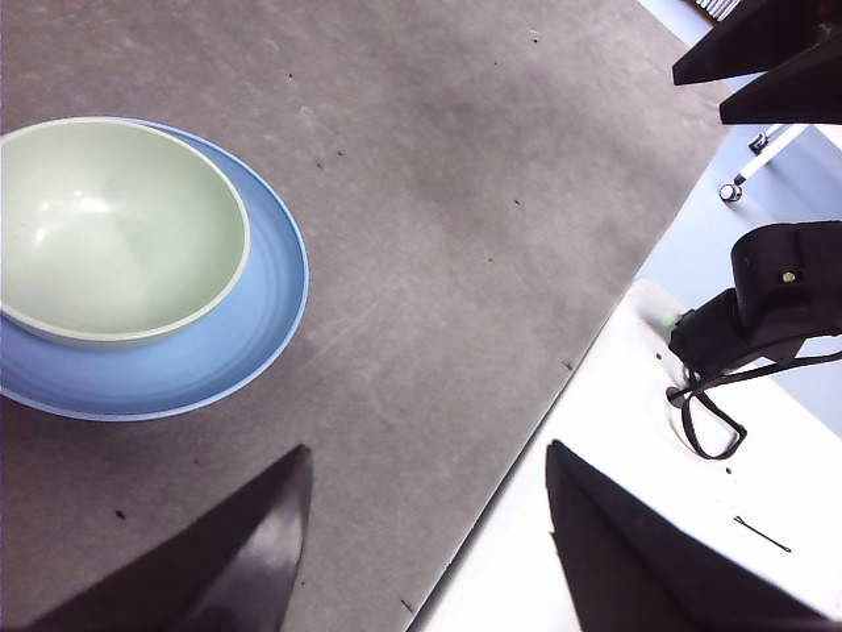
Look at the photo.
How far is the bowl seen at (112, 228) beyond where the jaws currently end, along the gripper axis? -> About 22.1 centimeters, forward only.
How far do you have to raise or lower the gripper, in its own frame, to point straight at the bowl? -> Target offset 0.1 centimeters up.
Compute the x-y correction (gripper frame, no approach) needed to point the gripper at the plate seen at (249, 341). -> The gripper should go 9.9 centimeters left and 5.5 centimeters down.
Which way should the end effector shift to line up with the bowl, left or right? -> Easy: left.
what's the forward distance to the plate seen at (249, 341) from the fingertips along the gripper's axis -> Approx. 19.4 centimeters.
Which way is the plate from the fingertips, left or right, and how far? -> From here, 9.9 centimeters left.
